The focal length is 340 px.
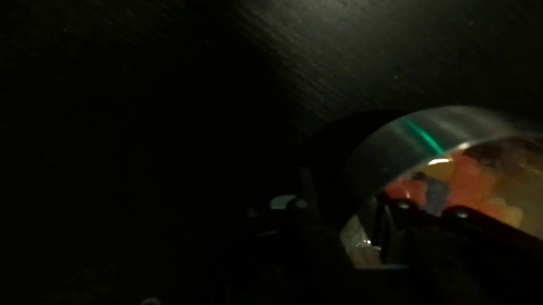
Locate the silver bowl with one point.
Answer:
(414, 141)

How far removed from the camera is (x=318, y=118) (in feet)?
0.685

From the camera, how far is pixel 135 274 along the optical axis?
23.9cm

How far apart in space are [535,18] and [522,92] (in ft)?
0.143

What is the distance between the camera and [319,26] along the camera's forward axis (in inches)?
7.40

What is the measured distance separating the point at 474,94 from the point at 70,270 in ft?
0.954

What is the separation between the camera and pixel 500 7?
194 mm

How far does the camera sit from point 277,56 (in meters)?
0.192

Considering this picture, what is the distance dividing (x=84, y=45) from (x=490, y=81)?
0.773 feet

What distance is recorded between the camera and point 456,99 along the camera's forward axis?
0.212 m

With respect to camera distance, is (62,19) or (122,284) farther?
(122,284)

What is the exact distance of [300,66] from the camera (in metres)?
0.195

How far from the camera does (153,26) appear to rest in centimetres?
17.9

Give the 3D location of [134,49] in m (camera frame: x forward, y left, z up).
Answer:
(0.183, 0.074, 0.056)

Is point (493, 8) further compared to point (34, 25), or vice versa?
point (493, 8)

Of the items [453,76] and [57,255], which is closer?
[453,76]

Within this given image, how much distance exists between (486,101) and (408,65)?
59 millimetres

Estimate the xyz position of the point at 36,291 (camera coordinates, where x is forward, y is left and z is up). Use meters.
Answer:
(0.236, 0.165, -0.098)
